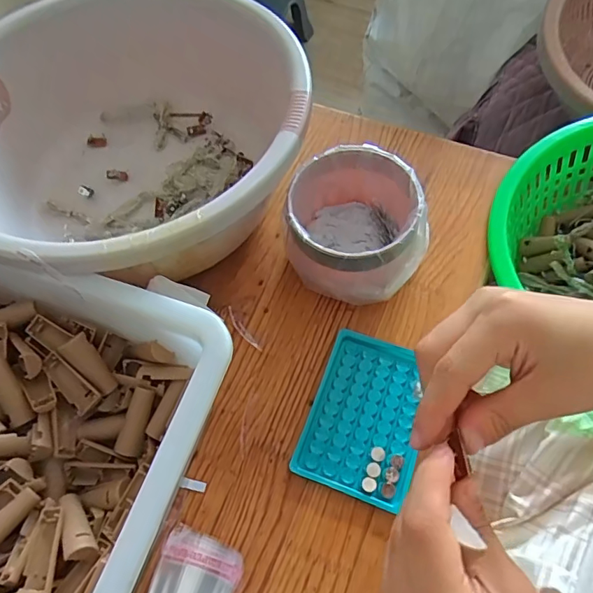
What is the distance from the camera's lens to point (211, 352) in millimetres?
327

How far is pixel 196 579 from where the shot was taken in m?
0.37

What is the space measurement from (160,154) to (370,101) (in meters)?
0.70

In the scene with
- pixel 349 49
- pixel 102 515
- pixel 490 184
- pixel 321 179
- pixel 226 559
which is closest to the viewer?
pixel 102 515

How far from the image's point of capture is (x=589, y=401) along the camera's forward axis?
21.7 centimetres

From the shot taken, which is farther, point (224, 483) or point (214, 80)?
point (214, 80)

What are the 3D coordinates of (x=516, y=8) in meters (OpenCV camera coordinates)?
(0.332, -0.436, 0.738)

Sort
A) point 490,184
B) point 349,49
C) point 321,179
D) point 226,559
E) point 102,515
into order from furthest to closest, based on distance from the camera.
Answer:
point 349,49
point 490,184
point 321,179
point 226,559
point 102,515

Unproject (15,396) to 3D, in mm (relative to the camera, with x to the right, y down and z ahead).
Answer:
(-201, 72, 350)

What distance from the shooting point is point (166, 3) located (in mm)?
485

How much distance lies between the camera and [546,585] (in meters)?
0.35

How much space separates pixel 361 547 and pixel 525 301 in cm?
25.4

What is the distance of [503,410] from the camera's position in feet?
0.72

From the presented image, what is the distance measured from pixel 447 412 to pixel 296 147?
257mm

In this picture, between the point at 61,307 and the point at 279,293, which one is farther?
the point at 279,293

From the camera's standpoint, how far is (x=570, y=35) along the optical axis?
0.67m

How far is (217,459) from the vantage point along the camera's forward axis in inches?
16.14

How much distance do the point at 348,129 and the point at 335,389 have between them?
30.9 cm

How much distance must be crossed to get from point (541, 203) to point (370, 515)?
1.320ft

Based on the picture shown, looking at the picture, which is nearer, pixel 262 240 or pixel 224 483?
pixel 224 483

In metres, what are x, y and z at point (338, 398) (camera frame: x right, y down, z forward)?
(0.037, 0.088, 0.424)

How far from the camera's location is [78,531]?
0.31 m

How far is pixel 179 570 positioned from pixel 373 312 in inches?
10.49
